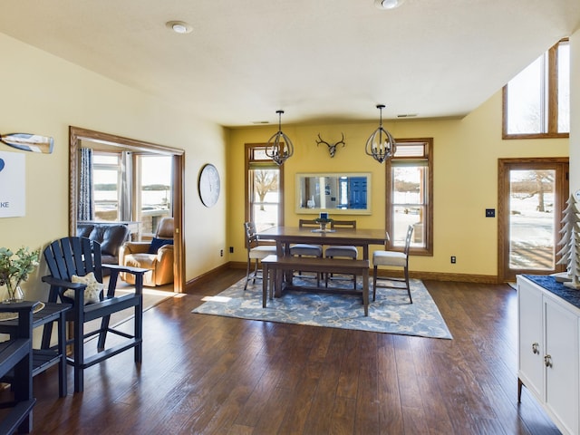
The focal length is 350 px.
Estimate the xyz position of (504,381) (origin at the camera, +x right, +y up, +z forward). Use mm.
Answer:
(1547, -1181, 2535)

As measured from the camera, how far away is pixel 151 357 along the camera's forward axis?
2908 millimetres

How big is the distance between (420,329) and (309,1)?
3039mm

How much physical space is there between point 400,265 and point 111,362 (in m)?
3.32

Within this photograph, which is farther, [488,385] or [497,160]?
[497,160]

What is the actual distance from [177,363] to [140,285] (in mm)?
697

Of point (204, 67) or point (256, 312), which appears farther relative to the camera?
point (256, 312)

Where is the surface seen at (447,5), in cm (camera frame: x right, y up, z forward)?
(96, 129, 214)

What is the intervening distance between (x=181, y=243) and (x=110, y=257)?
1802 millimetres

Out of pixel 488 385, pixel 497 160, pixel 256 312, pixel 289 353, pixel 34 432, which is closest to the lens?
pixel 34 432

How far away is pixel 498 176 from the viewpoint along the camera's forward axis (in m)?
5.28

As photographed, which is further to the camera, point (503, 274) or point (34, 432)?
point (503, 274)

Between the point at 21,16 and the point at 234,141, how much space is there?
13.6 feet

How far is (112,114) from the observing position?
3.60 metres

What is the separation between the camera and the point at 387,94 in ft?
13.4

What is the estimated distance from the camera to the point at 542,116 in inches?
201

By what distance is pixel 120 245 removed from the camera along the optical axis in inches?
233

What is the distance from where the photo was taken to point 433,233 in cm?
554

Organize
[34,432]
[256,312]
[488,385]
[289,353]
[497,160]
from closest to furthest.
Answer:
[34,432] < [488,385] < [289,353] < [256,312] < [497,160]

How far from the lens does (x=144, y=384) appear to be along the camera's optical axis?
2.47m

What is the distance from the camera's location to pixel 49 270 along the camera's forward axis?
2.84m

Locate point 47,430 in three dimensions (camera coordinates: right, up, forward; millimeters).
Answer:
(-1366, -1203, 1979)

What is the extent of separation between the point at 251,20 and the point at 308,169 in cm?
377
